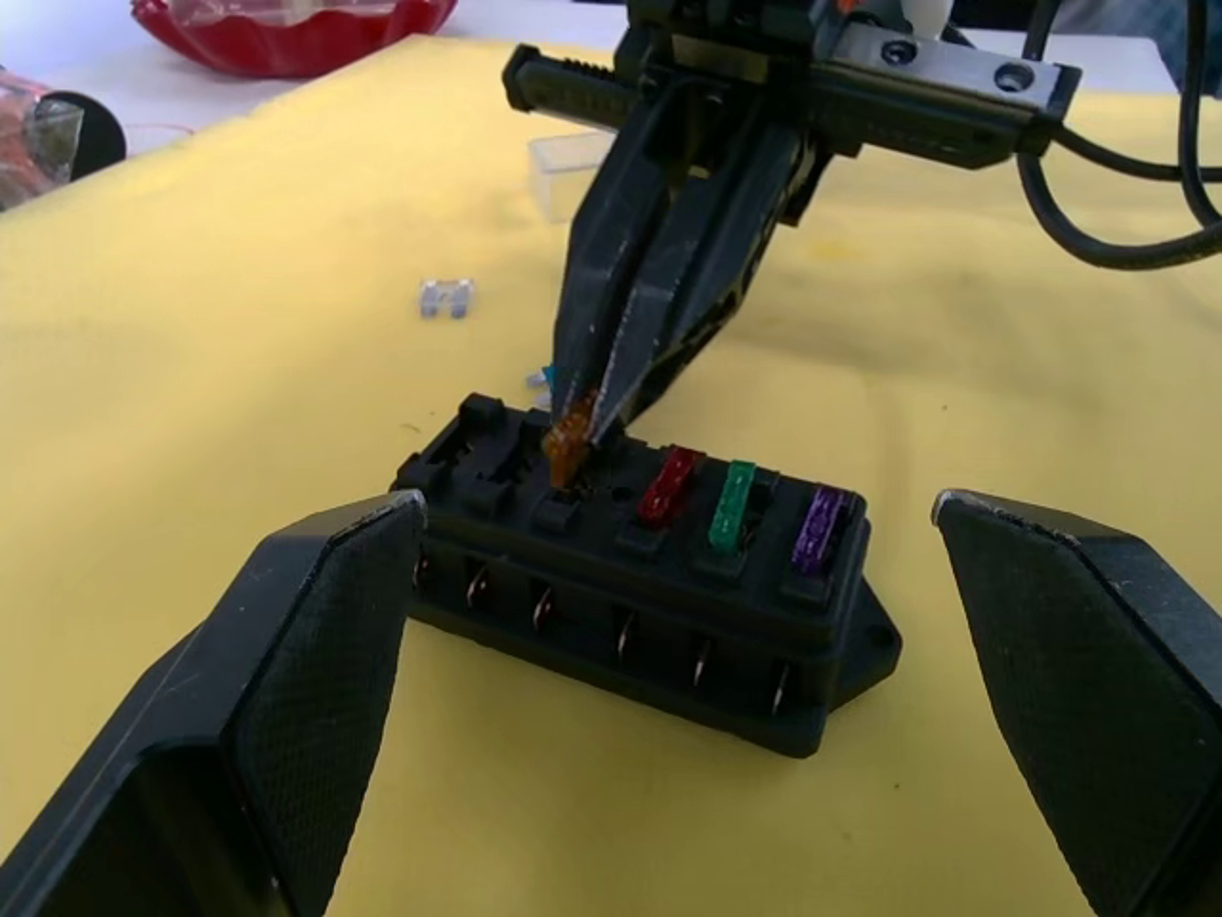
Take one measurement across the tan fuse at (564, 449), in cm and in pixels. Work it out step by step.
True size ≈ 1.6 cm
Edges: (559, 488), (571, 403)
Size in pixels = √((571 − 559)² + (488 − 403)²) = 86 px
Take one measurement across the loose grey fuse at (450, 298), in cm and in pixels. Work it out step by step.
True size ≈ 1.8 cm
Edges: (419, 298), (472, 298)
Size in pixels = 472 − 419 = 53 px
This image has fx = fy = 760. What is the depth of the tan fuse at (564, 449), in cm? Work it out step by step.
Distance = focal length × true size / size in pixels = 760 × 1.6 / 86 = 14.1 cm
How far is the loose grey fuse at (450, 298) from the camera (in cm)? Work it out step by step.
Distance = focal length × true size / size in pixels = 760 × 1.8 / 53 = 25.8 cm
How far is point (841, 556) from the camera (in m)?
0.13
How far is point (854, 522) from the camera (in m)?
0.14
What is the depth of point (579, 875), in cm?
12.0
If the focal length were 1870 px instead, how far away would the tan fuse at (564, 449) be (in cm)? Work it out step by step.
Distance = focal length × true size / size in pixels = 1870 × 1.6 / 86 = 34.8 cm
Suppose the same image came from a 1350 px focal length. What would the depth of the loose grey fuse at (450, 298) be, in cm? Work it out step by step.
Distance = focal length × true size / size in pixels = 1350 × 1.8 / 53 = 45.8 cm
